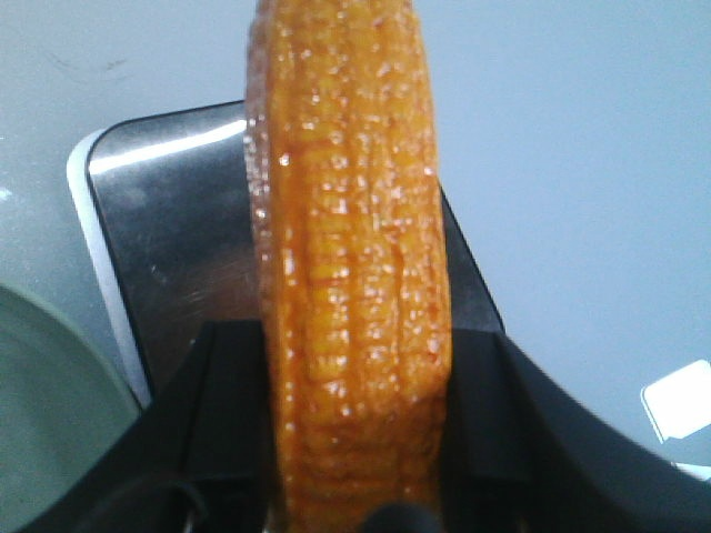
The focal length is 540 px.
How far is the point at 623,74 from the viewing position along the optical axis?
367 millimetres

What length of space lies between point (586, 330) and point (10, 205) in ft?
0.90

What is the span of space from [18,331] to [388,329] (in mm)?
162

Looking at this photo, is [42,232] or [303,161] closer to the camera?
[303,161]

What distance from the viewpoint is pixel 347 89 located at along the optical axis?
0.311 feet

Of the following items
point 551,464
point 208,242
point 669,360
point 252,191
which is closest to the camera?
point 551,464

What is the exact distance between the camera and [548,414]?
0.08m

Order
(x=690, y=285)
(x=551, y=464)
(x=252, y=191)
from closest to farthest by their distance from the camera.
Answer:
(x=551, y=464) → (x=252, y=191) → (x=690, y=285)

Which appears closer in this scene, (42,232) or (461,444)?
(461,444)

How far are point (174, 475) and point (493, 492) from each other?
0.05 meters

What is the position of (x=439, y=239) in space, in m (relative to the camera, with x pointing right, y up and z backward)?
(0.015, 0.000, -0.100)

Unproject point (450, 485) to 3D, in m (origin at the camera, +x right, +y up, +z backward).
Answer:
(0.015, -0.040, -0.090)

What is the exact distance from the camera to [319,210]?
9.1 centimetres

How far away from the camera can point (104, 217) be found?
192 mm

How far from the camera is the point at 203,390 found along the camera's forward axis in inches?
3.58

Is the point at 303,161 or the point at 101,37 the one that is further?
the point at 101,37

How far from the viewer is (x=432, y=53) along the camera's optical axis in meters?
0.32

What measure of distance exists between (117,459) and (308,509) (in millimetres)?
33

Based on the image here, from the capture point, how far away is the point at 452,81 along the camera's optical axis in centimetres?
31.7

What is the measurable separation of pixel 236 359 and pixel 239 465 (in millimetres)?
24

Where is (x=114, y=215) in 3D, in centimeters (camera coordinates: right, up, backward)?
(-8.5, 0.9, -19.3)

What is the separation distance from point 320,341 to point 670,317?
0.931ft

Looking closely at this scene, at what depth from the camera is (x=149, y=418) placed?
0.277 ft
